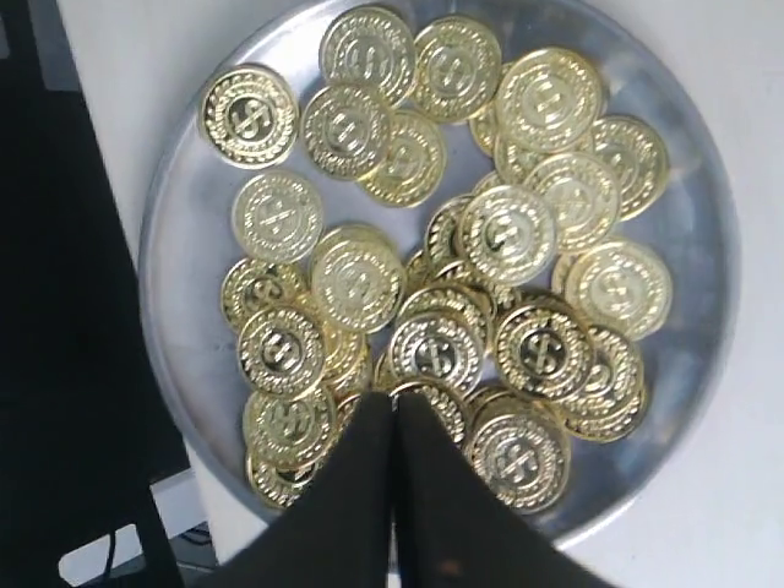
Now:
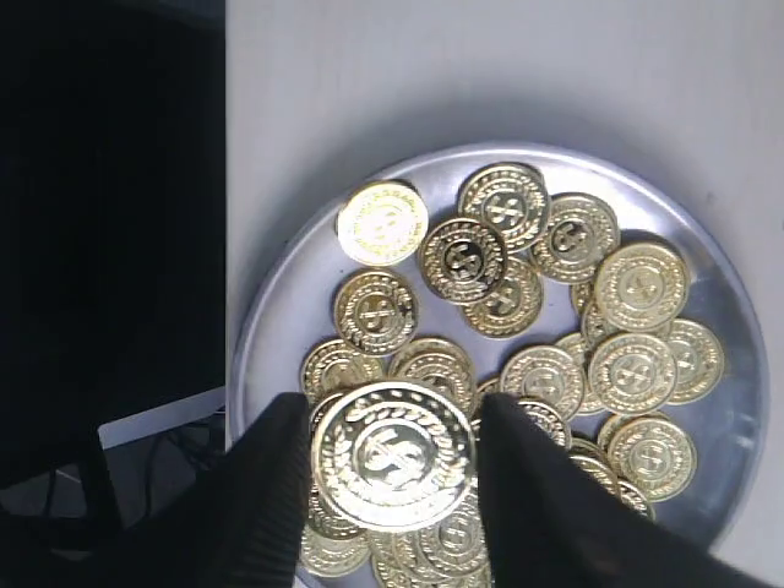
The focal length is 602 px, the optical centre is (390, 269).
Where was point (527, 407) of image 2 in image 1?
[463, 274]
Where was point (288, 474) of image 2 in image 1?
on the gripper
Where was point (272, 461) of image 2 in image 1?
on the gripper
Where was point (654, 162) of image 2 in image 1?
out of view
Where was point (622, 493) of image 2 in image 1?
[595, 334]
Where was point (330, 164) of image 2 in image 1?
[185, 77]
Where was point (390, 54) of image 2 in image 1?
out of view
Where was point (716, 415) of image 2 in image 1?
[678, 217]
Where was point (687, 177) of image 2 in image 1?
out of view
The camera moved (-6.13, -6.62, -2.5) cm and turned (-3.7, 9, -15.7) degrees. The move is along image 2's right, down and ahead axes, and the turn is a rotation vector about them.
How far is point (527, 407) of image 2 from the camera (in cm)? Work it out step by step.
Match in image 1: (463, 274)
Lens distortion: small
Without the rotation = (463, 274) rotated by (3.7, -9, 15.7) degrees = (370, 242)
Parallax in y = 242 − 407 = -165 px
Pixels from centre = 242 − 269 = -27 px
Depth = (focal length × move down − pixels from centre × move ahead) ÷ parallax = (602 × (-6.62) − (-27) × (-2.5)) ÷ (-165) = (-3985.24 − 67.5) ÷ (-165) = -4052.74 ÷ (-165) = 24.6 cm
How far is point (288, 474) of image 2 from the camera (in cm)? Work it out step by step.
Match in image 1: it moves with the camera, so can't triangulate
Depth by eye ≈ 9.8 cm
